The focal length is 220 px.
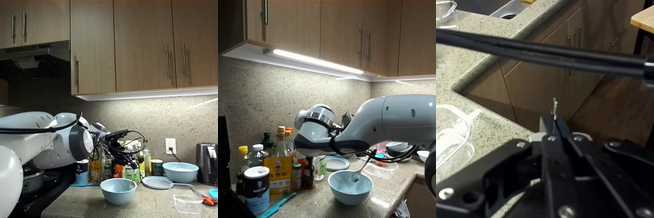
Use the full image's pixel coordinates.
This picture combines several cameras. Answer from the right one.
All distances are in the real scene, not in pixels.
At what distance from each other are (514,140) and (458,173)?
0.120ft

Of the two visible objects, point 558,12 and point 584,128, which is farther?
point 584,128

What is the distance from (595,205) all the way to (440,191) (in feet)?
0.193

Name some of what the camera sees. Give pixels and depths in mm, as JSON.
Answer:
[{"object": "wood floor", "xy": [609, 114], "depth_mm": 1513}]

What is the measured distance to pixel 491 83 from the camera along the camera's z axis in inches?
26.01

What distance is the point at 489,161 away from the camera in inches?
4.07

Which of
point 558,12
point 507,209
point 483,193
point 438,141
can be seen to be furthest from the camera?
point 558,12

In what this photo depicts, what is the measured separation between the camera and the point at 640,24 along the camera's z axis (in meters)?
0.715

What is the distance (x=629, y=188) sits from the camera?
0.277ft

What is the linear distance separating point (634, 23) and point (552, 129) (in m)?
0.704

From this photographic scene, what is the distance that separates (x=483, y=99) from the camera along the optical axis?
0.655 metres

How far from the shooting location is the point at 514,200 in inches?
12.23

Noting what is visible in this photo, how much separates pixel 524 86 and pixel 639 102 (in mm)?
1020

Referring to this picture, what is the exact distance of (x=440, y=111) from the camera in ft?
1.503

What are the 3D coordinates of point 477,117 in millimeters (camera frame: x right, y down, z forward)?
(-138, 18, 438)

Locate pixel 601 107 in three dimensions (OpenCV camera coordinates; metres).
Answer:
(0.370, -0.009, 1.555)

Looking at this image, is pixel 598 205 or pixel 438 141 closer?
pixel 598 205

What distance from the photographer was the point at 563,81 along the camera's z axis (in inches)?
43.43
